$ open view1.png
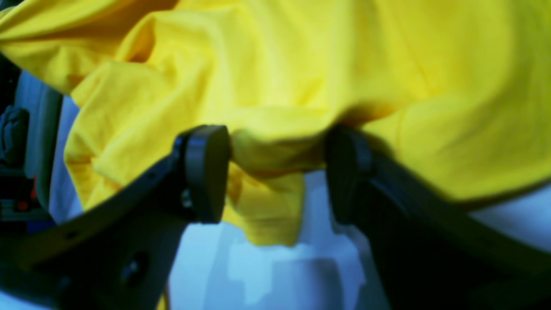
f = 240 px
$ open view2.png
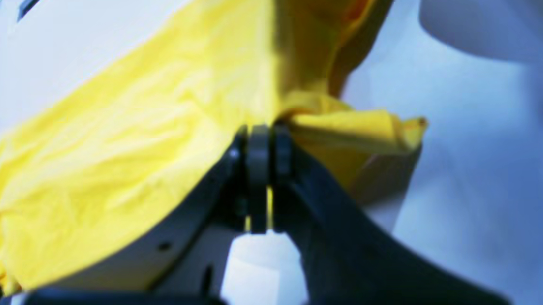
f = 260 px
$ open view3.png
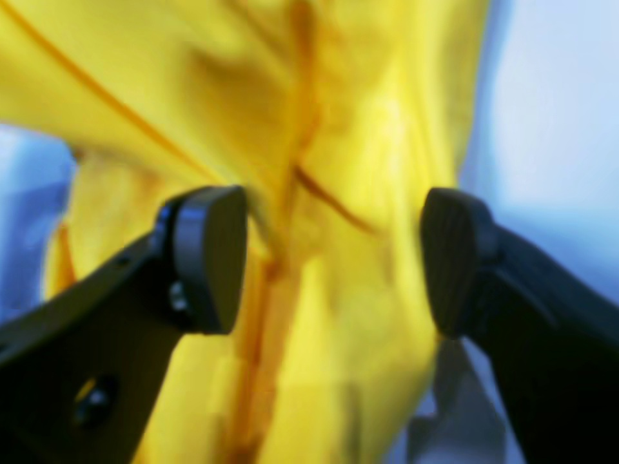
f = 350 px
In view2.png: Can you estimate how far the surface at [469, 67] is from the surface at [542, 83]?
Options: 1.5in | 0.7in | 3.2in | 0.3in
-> 1.5in
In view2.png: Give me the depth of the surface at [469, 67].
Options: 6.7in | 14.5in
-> 6.7in
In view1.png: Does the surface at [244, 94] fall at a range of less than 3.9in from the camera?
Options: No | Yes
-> No
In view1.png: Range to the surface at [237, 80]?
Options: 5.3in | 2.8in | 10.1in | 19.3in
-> 5.3in
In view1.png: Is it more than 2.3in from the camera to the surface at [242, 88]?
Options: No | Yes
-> Yes
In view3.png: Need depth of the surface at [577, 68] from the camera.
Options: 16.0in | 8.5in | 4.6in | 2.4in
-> 4.6in
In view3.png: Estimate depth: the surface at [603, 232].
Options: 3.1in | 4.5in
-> 4.5in
